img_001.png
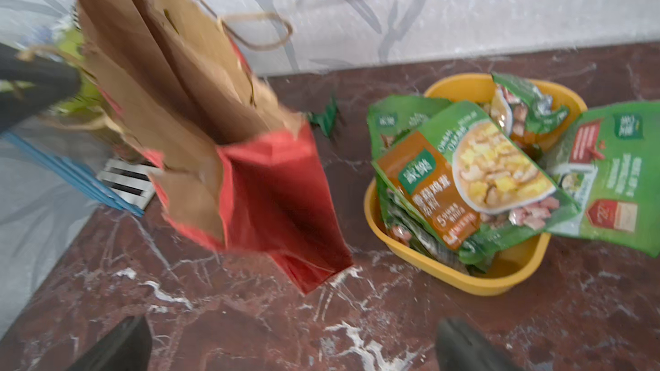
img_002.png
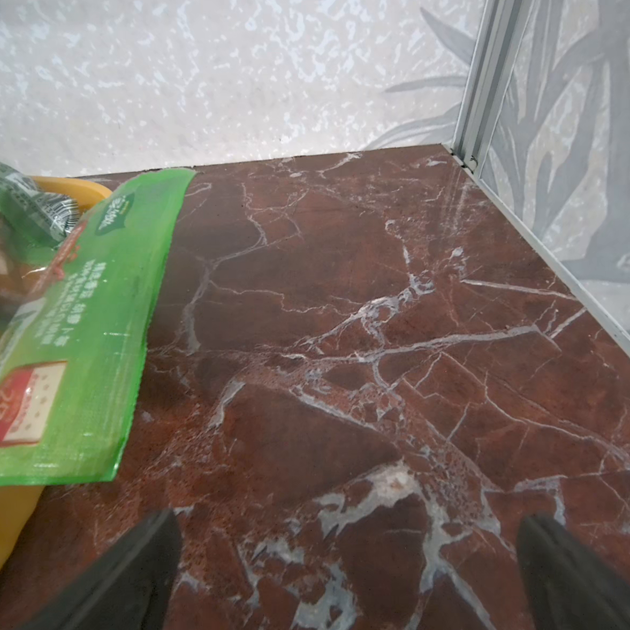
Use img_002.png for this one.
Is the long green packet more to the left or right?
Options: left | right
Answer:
left
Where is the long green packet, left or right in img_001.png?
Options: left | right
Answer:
right
